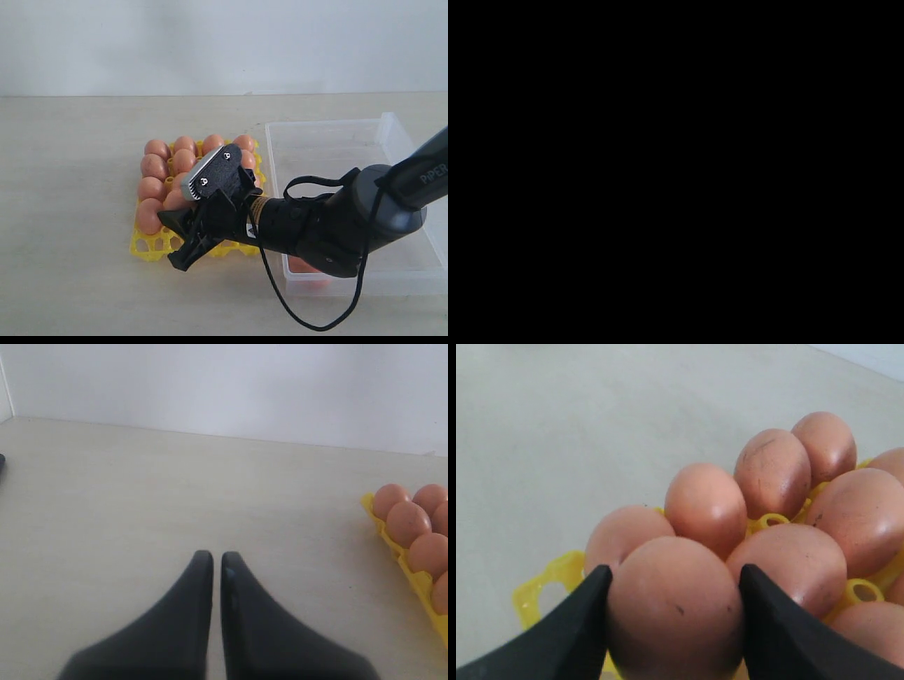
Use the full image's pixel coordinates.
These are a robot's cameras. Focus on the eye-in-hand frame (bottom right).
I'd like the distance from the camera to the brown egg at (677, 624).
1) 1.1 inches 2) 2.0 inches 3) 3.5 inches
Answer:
3
